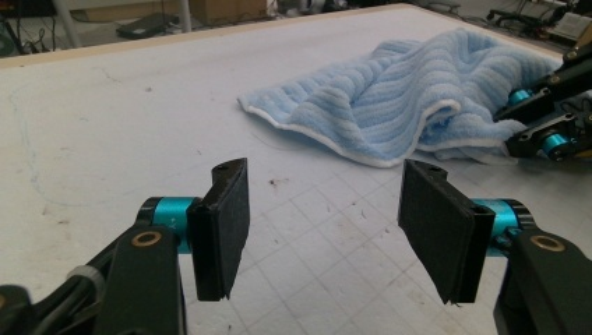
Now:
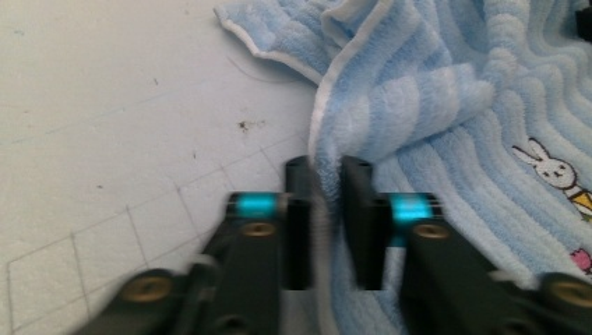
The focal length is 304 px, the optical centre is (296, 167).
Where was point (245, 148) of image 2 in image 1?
[277, 199]
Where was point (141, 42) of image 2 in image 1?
[182, 123]
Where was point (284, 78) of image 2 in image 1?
[296, 147]
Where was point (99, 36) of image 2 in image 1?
[148, 120]
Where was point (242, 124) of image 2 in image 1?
[271, 182]
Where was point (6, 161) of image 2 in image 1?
[95, 217]
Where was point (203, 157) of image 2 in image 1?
hidden
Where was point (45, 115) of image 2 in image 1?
[118, 181]
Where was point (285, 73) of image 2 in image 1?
[296, 143]
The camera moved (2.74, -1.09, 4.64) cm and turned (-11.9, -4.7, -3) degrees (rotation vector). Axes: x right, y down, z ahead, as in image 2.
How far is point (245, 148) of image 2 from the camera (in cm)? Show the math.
Same point in image 1: (277, 199)
Lens distortion: small
With the camera's turn undone = (277, 199) rotated by (11.9, 4.7, 3) degrees = (302, 135)
Shift in x = 302 - 245 = 57 px
Pixels from centre = 302 - 296 = 6 px
Depth = (focal length · move right - pixels from centre · move ahead) / shift = (304 · 2.74 - 6 · 4.64) / 57 = (832.96 - 27.84) / 57 = 805.12 / 57 = 14.1 cm
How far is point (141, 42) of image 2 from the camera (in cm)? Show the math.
Same point in image 1: (182, 123)
Lens distortion: small
With the camera's turn undone = (182, 123) rotated by (11.9, 4.7, 3) degrees = (208, 52)
Shift in x = 208 - 141 = 67 px
Pixels from centre = 208 - 296 = -88 px
Depth = (focal length · move right - pixels from centre · move ahead) / shift = (304 · 2.74 - (-88) · 4.64) / 67 = (832.96 - (-408.32)) / 67 = 1241.28 / 67 = 18.5 cm
